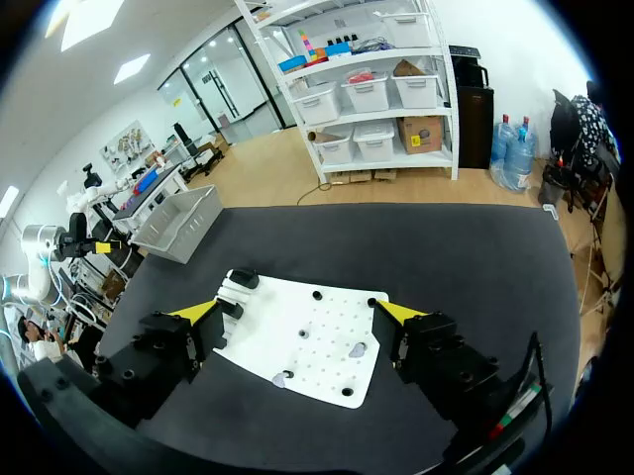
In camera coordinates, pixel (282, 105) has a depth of 3198 mm.
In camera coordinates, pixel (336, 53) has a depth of 972 mm.
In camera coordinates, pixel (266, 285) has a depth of 340 mm.
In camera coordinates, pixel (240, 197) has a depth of 2283 mm.
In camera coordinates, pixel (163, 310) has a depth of 400 mm.
